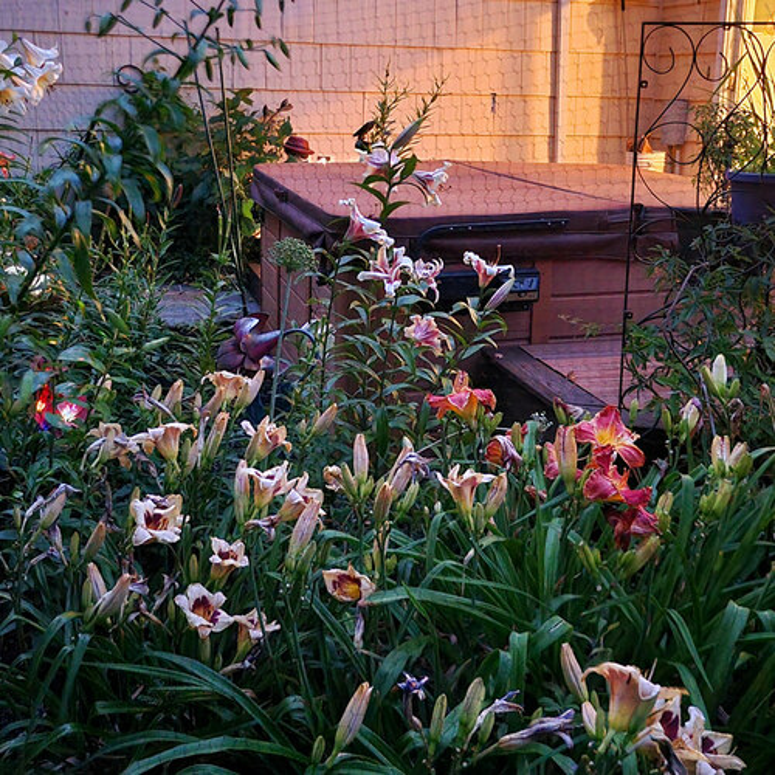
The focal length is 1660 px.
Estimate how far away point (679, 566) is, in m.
2.69
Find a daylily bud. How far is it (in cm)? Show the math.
Position in the image: (303, 533)
Endpoints: (289, 569), (316, 501)
Apparent size = sqrt((316 - 289)**2 + (569 - 501)**2) = 73 px
Actual size ~ 10.5 cm
Depth = focal length * actual size / apparent size = 1660 * 10.5 / 73 = 238.8 cm
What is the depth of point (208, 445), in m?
2.63
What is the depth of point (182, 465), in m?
2.60
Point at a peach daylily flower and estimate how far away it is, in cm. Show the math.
Position in the image: (626, 695)
Endpoints: (608, 662), (642, 727)
Apparent size = sqrt((642 - 608)**2 + (727 - 662)**2) = 73 px
Actual size ~ 8.9 cm
Depth = focal length * actual size / apparent size = 1660 * 8.9 / 73 = 202.4 cm
